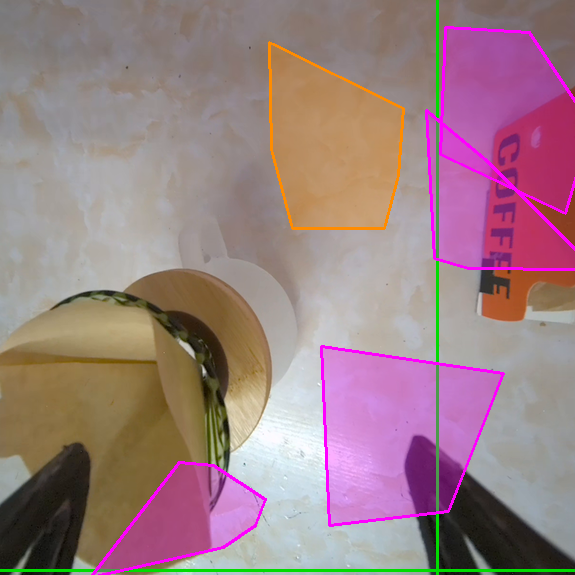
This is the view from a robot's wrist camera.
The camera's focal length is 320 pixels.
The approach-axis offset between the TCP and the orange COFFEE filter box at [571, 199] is 2.9 inches.
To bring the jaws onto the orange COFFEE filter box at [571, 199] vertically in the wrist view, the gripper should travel 2.0 inches up.
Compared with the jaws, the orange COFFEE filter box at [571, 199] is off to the right.
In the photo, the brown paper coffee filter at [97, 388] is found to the left of the gripper.
